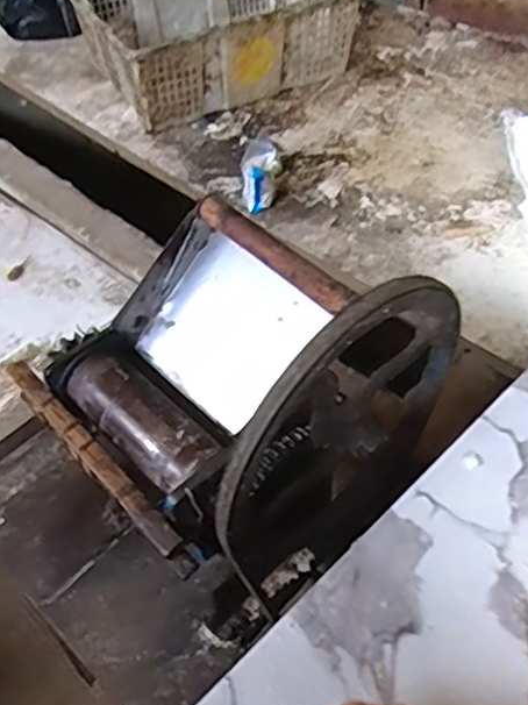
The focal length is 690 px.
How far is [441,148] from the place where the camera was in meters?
1.171

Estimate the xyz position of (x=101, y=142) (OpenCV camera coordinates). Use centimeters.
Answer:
(-29.5, -38.2, 124.7)

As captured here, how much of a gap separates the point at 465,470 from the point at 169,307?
0.285m

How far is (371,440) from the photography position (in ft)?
1.707

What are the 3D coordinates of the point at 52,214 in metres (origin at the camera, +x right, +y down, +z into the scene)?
(-0.349, -0.228, 1.139)

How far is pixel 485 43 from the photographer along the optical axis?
1409 millimetres

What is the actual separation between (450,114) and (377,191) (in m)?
0.275

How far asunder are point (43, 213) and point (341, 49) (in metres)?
0.641

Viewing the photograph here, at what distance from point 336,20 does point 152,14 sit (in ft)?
1.272

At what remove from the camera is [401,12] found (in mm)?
1504

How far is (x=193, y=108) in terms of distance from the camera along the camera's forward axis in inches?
48.50

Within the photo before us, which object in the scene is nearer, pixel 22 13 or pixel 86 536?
pixel 86 536

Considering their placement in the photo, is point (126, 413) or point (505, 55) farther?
point (505, 55)

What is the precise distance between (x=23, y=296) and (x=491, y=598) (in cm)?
78.2

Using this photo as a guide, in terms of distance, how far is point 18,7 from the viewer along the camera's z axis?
1.428 m

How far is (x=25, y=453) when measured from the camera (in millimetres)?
812

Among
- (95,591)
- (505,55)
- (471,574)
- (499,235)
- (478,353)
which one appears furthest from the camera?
(505,55)

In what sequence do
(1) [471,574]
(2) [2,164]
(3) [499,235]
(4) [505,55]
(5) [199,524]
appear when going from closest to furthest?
(1) [471,574], (5) [199,524], (3) [499,235], (2) [2,164], (4) [505,55]

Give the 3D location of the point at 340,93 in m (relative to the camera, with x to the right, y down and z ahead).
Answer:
(0.145, -0.492, 1.301)

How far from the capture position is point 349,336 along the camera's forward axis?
1.461 ft

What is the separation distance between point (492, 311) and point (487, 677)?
578 millimetres

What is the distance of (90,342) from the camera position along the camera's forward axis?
0.588 metres
